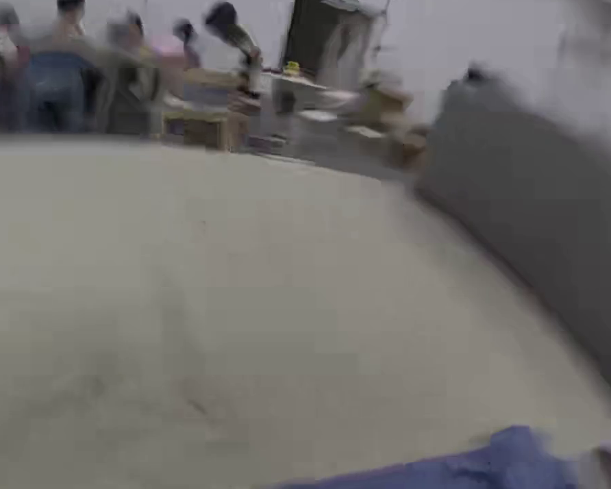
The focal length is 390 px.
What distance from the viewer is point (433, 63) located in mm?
6821

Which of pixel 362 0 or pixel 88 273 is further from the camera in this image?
pixel 362 0

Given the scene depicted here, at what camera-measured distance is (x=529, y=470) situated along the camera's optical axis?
449 millimetres

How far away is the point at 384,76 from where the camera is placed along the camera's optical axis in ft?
20.235

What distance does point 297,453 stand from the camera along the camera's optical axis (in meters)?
0.363

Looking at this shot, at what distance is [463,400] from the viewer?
54.0 cm

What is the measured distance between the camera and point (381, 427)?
43.6 cm

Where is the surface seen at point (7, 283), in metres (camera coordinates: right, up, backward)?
(-0.404, -0.035, -0.426)

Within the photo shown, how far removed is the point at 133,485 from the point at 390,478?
27.4 centimetres

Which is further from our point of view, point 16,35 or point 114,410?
point 16,35

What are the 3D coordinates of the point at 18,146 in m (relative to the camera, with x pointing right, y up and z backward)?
(-0.819, 0.341, -0.936)

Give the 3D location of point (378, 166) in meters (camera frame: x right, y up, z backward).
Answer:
(0.873, 0.934, -4.615)

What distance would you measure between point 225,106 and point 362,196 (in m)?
1.955

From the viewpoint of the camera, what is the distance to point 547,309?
101.5cm

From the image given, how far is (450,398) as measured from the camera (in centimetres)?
53.3

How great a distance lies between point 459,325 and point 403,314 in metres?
0.137

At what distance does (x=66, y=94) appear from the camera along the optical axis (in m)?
2.687

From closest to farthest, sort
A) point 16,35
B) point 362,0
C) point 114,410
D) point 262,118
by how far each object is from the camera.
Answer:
point 114,410 < point 16,35 < point 262,118 < point 362,0

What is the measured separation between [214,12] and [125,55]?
910 mm

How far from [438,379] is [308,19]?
7.068 meters

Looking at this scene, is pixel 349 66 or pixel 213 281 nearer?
pixel 213 281

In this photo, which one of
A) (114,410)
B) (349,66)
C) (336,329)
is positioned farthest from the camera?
(349,66)

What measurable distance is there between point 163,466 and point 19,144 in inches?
44.02
